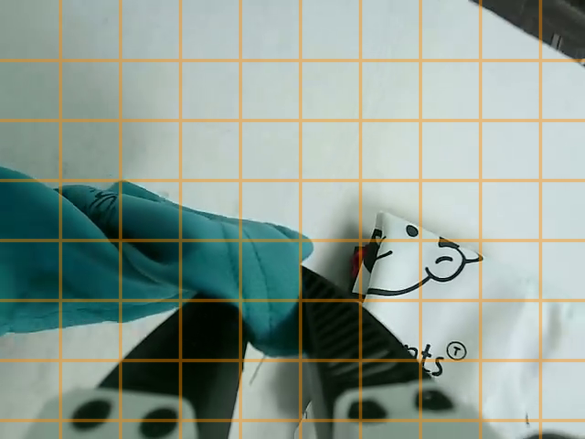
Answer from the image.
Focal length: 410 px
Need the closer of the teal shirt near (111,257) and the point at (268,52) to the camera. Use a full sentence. Of the teal shirt near (111,257) and the point at (268,52), the one in front from the camera's view is the teal shirt near (111,257).
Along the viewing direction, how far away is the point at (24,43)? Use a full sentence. The point at (24,43) has a depth from the camera of 261 millimetres.
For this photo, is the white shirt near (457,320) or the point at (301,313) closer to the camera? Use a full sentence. The nearer to the camera, of the white shirt near (457,320) and the point at (301,313), is the point at (301,313).
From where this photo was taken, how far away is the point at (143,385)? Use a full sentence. From where the picture was taken, the point at (143,385) is about 83 millimetres away.
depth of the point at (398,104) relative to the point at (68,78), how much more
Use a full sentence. From the camera, the point at (398,104) is more distant than the point at (68,78) by 64 millimetres.
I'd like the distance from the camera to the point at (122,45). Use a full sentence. As far as I can tell, the point at (122,45) is 277 millimetres from the camera.
